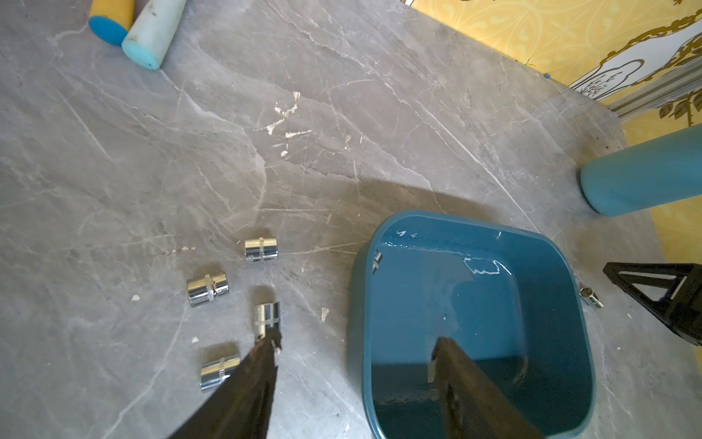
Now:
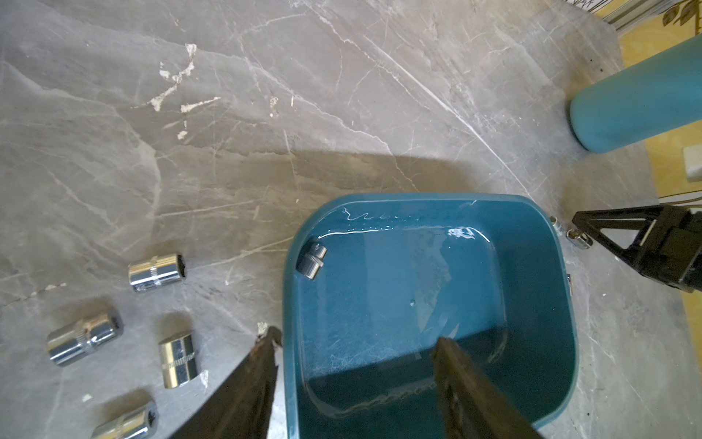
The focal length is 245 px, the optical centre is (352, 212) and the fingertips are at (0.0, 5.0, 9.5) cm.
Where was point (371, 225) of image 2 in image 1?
[415, 244]
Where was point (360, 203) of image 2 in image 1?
[417, 217]
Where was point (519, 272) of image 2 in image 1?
[539, 305]
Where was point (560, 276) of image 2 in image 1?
[577, 313]
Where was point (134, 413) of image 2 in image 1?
[231, 357]
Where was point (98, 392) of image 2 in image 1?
[203, 337]
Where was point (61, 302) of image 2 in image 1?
[189, 261]
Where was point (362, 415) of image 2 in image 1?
[400, 407]
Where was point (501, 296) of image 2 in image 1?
[521, 327]
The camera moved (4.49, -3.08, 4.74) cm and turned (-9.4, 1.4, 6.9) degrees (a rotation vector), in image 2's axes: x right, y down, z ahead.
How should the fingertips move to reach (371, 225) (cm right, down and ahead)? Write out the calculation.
Match in image 1: (415, 244)
Lens distortion: small
Without the rotation = (415, 244) rotated by (9.4, -1.4, -6.9) degrees = (409, 196)
Disparity in x = 409 - 371 = 38 px
Pixels from centre = 409 - 352 = 57 px
Depth = (focal length × move right - pixels from centre × move ahead) / disparity = (245 × 4.49 - 57 × 4.74) / 38 = (1100.05 - 270.18) / 38 = 829.87 / 38 = 21.8 cm
Right of the camera ≈ 1.7 cm
Down from the camera ≈ 1.0 cm
From the fingertips = (right, down, depth) - fingertips = (1.7, 1.0, 21.8) - (0.0, 5.0, 9.5) = (1.7, -4.0, 12.3) cm
Would closing now pinch that exact spot? no
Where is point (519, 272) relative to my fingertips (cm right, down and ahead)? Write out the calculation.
Match in image 1: (539, 305)
Lens distortion: small, but non-square pixels can throw off triangulation
Depth ≈ 24.5 cm
Right of the camera ≈ 16.7 cm
Down from the camera ≈ 5.6 cm
From the fingertips = (right, down, depth) - fingertips = (16.7, 5.6, 24.5) - (0.0, 5.0, 9.5) = (16.7, 0.6, 15.0) cm
Would closing now pinch that exact spot? no
